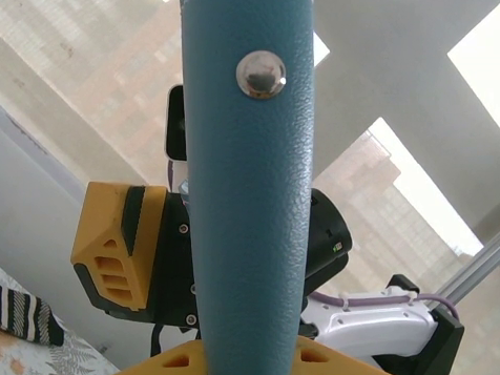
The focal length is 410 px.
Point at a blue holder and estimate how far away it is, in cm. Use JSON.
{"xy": [243, 6], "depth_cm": 5.4}
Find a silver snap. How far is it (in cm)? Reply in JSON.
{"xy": [261, 69], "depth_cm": 5.4}
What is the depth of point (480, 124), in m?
0.787
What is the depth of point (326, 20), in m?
0.728
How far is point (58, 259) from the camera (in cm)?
75.8
